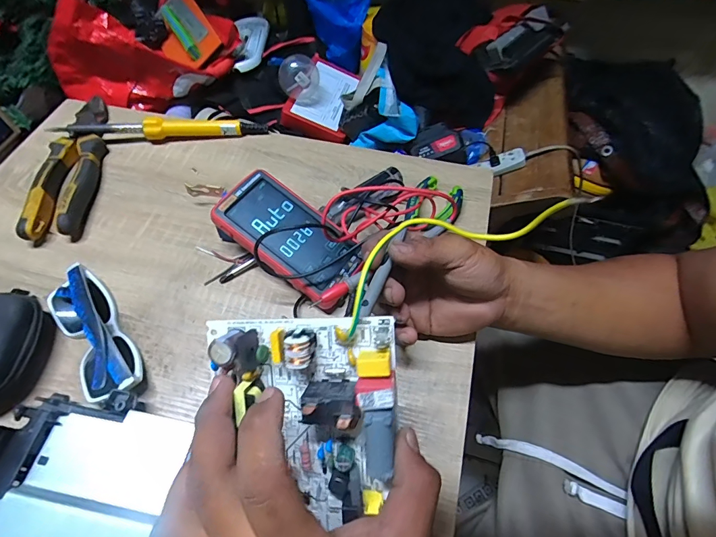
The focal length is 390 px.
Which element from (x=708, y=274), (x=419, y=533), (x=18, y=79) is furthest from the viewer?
(x=18, y=79)

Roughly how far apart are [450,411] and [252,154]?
0.375m

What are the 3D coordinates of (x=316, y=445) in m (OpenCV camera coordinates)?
(-0.025, 0.109, 0.241)

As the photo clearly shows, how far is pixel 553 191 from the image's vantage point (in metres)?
0.743

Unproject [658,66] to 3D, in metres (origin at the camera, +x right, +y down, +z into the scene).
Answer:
(0.828, -0.556, 1.076)

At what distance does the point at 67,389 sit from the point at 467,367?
0.355 m

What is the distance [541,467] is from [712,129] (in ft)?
4.333

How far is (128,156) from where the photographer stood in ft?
1.618

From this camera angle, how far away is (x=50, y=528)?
25.5 centimetres

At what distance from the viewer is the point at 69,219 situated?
1.358 ft

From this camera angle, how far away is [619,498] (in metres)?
0.397

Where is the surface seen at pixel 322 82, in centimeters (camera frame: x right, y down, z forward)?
(-9.3, -48.1, 101.3)

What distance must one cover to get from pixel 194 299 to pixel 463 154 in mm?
653

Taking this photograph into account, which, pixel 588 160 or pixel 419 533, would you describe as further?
pixel 588 160

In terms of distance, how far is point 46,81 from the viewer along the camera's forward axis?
87.5cm

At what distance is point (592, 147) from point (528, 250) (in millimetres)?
299

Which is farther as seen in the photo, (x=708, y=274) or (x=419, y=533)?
(x=708, y=274)

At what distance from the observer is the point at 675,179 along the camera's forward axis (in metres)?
0.975

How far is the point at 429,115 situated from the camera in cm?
88.9

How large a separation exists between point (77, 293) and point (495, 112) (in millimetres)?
919

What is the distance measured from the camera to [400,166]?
0.485 m

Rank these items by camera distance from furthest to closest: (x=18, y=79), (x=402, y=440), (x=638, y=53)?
(x=638, y=53)
(x=18, y=79)
(x=402, y=440)

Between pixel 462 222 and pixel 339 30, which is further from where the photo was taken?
pixel 339 30
